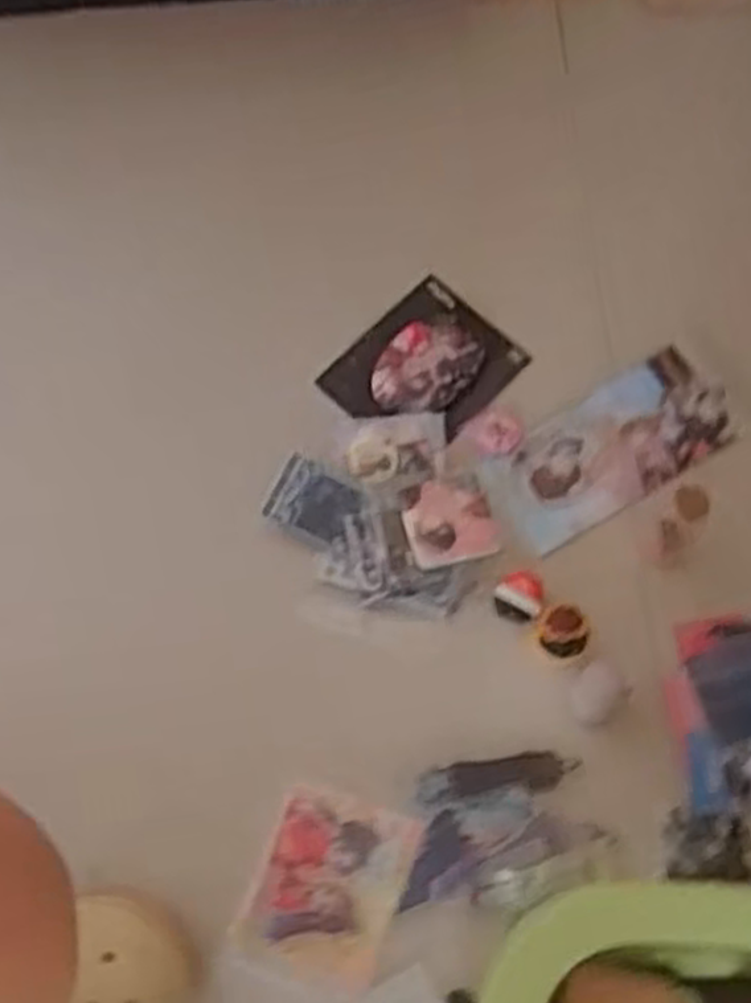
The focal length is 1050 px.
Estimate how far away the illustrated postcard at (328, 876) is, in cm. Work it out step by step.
Edges: (363, 802), (297, 980)
Real span ≈ 11.4 cm
Apparent span = √((363 − 297)² + (980 − 802)²) = 190 px
Distance from the camera = focal length × real span / apparent span = 1050 × 11.4 / 190 = 63.0 cm
